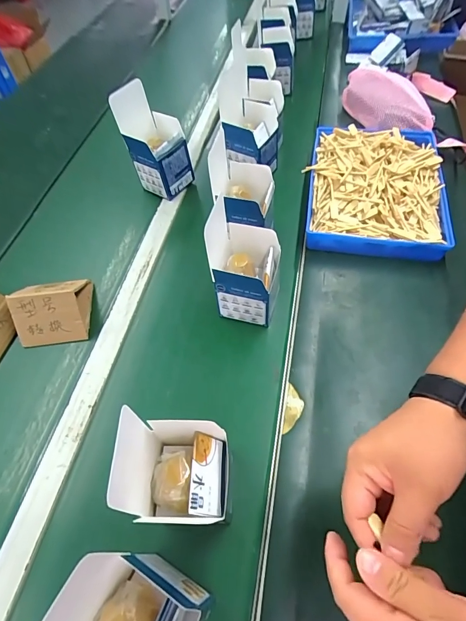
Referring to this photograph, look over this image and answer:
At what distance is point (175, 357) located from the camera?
20.64 inches

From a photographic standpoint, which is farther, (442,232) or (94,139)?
(94,139)

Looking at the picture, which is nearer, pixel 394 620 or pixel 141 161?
pixel 394 620

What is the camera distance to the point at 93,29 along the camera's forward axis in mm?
1140

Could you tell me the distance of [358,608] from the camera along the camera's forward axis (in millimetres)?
245

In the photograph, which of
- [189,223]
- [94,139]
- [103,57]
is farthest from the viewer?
[103,57]

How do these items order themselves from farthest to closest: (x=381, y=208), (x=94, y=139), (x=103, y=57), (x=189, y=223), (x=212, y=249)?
1. (x=103, y=57)
2. (x=94, y=139)
3. (x=189, y=223)
4. (x=381, y=208)
5. (x=212, y=249)

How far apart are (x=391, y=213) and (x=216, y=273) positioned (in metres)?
0.343

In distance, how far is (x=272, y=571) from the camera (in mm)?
394

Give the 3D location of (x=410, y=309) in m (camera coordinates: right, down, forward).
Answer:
(0.275, -0.002, 0.554)

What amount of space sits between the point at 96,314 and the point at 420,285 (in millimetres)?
536

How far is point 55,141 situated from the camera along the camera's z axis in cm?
87.4

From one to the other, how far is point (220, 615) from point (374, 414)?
0.947 feet

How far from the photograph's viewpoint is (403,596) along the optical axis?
0.231 metres

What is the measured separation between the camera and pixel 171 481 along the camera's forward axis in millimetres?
354

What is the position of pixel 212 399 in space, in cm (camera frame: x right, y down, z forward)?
(-2.8, 12.2, 48.7)

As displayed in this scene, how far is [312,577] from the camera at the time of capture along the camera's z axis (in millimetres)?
390

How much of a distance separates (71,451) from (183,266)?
329mm

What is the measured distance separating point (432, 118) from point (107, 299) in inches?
29.34

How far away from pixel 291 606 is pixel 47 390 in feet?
1.352

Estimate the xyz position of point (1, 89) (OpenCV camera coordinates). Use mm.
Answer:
(-1280, -1220, 1969)

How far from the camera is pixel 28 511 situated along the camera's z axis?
425 mm

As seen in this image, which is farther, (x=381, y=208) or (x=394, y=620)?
(x=381, y=208)
